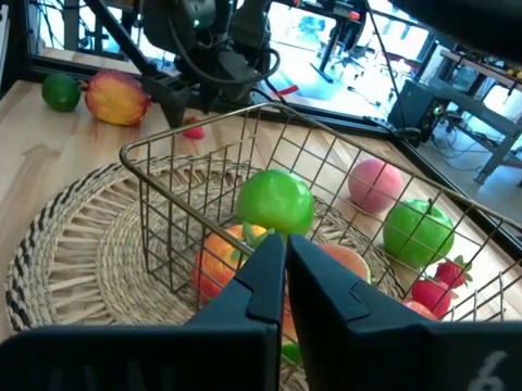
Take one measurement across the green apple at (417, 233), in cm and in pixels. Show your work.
Physical size ≈ 7.9 cm
Edge pixels: (395, 258), (439, 209)
Apparent size = √((439 − 395)² + (258 − 209)²) = 66 px
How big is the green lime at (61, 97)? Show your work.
Physical size ≈ 5.2 cm
Edge pixels: (61, 74), (61, 111)
Apparent size = 111 − 74 = 37 px
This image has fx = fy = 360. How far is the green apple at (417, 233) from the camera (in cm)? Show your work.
Depth = focal length × physical size / apparent size = 360 × 7.9 / 66 = 43.1 cm
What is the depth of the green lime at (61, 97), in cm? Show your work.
Depth = focal length × physical size / apparent size = 360 × 5.2 / 37 = 50.6 cm
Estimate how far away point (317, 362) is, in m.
0.076
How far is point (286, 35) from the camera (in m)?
4.314
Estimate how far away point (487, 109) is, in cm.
334.8
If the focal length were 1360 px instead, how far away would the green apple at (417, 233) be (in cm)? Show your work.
Depth = focal length × physical size / apparent size = 1360 × 7.9 / 66 = 162.8 cm
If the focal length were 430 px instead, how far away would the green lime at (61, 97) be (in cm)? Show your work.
Depth = focal length × physical size / apparent size = 430 × 5.2 / 37 = 60.4 cm
